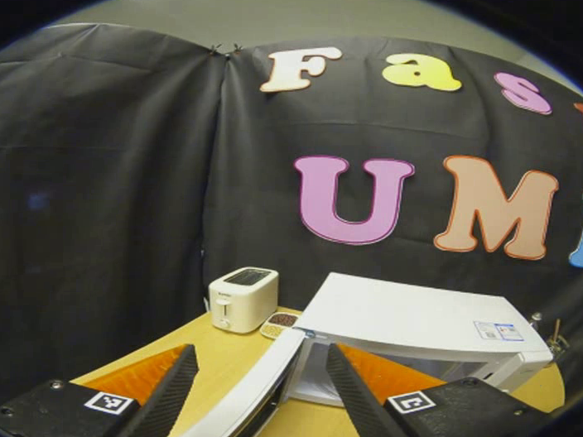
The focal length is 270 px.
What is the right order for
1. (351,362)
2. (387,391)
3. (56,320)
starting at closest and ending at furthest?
(387,391) < (351,362) < (56,320)

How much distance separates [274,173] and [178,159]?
30.4 centimetres

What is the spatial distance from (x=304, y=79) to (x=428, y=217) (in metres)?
0.574

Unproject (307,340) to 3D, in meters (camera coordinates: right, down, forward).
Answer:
(0.022, 0.160, 0.276)

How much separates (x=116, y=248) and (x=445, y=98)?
3.297 feet

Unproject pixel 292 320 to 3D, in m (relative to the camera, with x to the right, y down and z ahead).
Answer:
(0.009, 0.334, 0.711)

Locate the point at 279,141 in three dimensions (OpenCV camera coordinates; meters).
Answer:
(-0.032, -0.265, 0.772)

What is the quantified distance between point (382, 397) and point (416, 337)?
0.237 metres

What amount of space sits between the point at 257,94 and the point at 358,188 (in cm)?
48.4

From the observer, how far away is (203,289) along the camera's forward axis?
2.940 feet

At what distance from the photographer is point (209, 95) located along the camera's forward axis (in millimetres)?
824

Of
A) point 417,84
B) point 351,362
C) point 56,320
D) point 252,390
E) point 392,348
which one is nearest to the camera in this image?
point 351,362

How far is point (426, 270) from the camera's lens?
1.966 ft

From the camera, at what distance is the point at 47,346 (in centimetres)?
37.2

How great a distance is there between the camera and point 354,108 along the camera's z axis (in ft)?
2.199

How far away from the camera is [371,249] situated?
66.1 cm

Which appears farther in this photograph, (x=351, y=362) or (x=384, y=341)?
(x=384, y=341)

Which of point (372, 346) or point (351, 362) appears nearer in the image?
point (351, 362)

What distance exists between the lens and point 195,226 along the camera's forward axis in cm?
84.7

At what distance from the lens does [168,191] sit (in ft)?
2.402

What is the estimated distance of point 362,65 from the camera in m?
0.645

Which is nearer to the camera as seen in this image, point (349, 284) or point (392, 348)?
point (392, 348)

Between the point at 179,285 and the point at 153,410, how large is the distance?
0.822 metres
